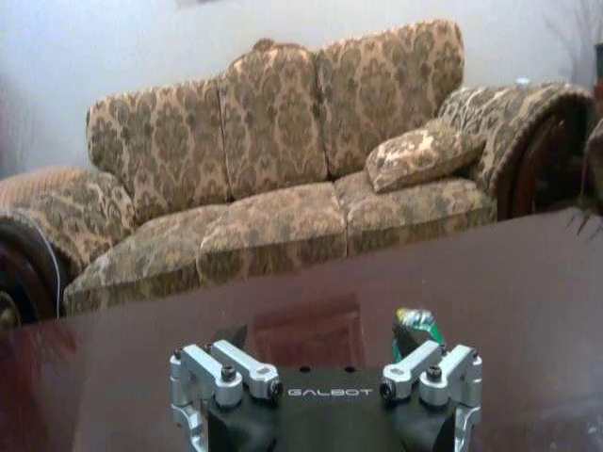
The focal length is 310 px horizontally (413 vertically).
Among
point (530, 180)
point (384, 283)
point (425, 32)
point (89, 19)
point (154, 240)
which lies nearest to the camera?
point (384, 283)

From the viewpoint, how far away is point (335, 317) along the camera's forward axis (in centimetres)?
57.5

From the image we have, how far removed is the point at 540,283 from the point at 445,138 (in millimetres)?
811

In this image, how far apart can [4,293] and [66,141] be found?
100.9cm

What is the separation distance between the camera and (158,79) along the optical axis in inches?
75.81

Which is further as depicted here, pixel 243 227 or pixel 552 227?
pixel 243 227

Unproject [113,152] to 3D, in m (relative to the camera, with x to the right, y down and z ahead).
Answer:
(-1.061, -0.332, 1.686)

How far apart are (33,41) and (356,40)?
1974 mm

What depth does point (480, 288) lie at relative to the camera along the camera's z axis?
55.8cm

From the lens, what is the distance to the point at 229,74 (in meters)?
1.676

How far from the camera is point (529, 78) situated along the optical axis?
1.828 metres

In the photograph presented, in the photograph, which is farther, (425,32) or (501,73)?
(501,73)

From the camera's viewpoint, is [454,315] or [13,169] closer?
[454,315]

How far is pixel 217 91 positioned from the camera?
1.685m

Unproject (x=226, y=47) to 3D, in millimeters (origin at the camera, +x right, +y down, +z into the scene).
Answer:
(-481, -857, 1887)

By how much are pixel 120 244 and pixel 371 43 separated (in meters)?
1.463

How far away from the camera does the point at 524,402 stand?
0.360 metres

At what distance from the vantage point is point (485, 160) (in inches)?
44.77

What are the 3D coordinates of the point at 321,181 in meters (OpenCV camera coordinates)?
(0.096, -0.205, 1.659)

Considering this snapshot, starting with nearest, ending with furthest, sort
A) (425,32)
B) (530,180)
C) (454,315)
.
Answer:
(454,315) < (530,180) < (425,32)

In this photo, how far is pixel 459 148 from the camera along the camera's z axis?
1.204 metres

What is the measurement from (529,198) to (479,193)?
0.185 meters

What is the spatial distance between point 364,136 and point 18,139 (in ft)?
7.373
